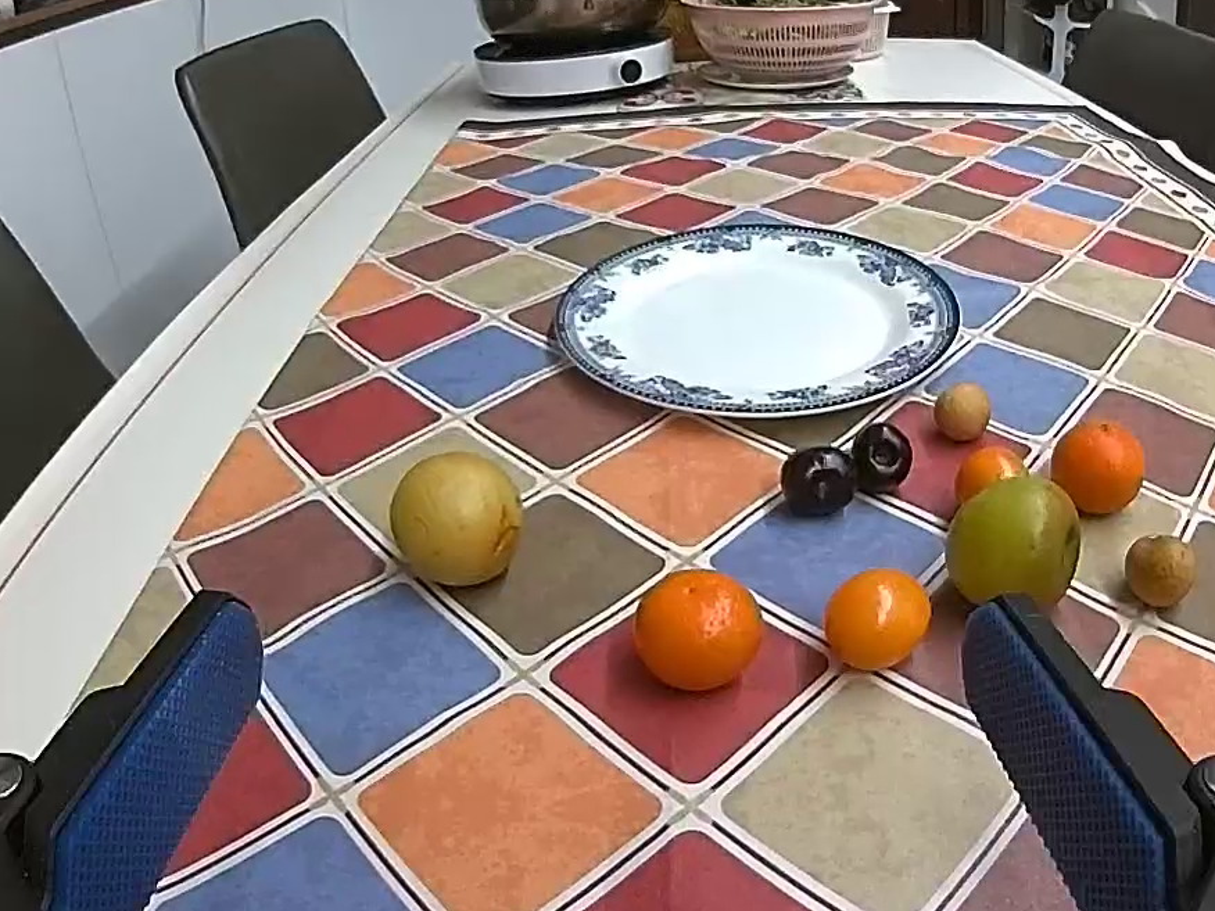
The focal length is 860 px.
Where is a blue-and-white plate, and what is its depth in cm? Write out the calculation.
Location: (748, 319)
Edges: (555, 319), (959, 319)
Span in pixels = 959 - 555 = 404 px
Physical span ≈ 21.6 cm
Distance from the camera = focal length · physical span / span in pixels = 860 · 21.6 / 404 = 46.0 cm
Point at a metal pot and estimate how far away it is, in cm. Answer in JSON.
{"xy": [555, 13], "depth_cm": 93.0}
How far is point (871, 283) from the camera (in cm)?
48.4
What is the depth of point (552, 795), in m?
0.227
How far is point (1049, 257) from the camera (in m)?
0.513
